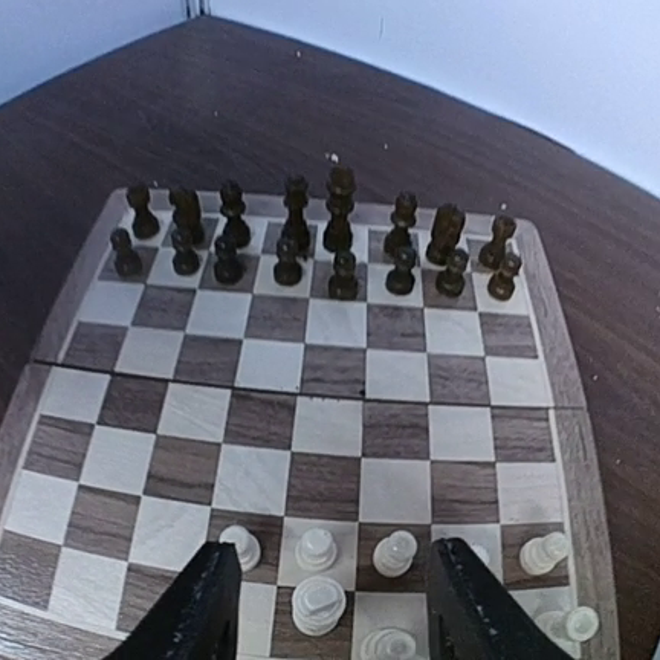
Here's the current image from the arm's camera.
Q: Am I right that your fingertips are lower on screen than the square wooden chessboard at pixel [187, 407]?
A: Yep
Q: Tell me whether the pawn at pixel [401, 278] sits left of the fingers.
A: Nope
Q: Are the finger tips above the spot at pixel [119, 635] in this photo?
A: Yep
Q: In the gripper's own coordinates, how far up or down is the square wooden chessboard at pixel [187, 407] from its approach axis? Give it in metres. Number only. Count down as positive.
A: 0.055
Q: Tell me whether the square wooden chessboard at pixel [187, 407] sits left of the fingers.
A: Yep
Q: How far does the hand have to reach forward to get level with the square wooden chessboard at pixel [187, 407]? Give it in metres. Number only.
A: 0.125
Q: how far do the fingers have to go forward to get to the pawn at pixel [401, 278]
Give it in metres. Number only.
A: 0.194
